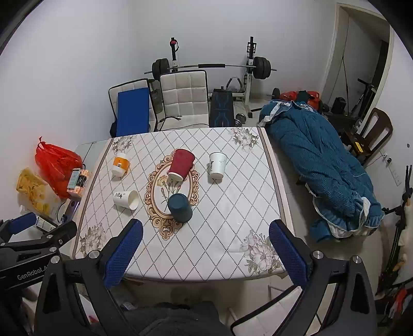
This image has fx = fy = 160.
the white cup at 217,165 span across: 0.060 m.
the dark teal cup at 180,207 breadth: 0.065 m.
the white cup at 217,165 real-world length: 0.101 m.
